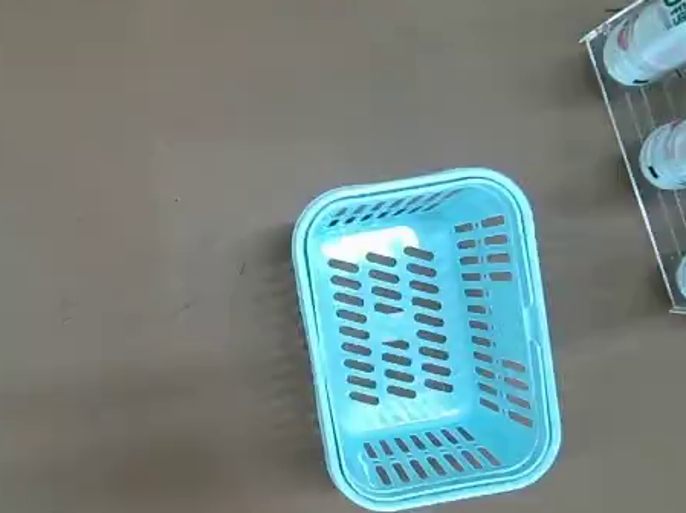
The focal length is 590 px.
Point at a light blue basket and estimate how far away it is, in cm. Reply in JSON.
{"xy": [419, 269], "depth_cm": 63.5}
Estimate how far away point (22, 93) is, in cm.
61.8
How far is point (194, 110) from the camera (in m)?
0.623
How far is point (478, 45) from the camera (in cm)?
62.7
